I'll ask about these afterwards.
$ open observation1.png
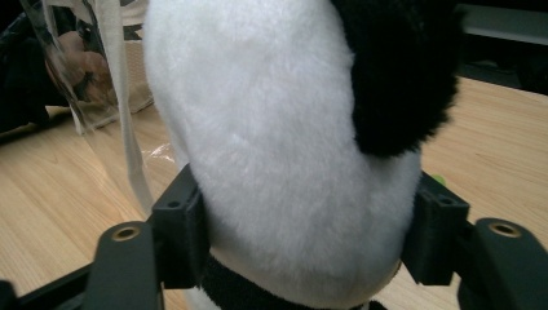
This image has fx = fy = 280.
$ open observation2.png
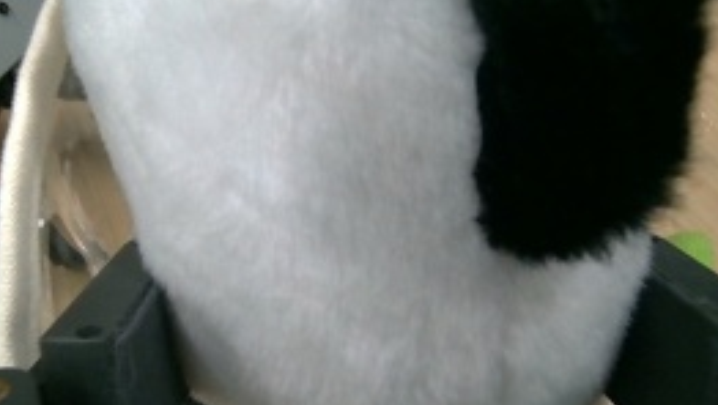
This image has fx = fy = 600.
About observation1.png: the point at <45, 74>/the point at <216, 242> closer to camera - The point at <216, 242>.
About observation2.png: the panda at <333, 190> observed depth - 7.6 cm.
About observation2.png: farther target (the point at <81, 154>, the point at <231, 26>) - The point at <81, 154>.
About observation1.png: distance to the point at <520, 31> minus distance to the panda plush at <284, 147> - 140.6 cm.
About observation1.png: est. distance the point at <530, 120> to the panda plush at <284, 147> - 45.1 cm.
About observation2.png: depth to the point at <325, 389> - 7.0 cm.
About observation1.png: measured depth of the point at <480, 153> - 32.3 cm.
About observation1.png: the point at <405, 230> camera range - 7.5 cm.
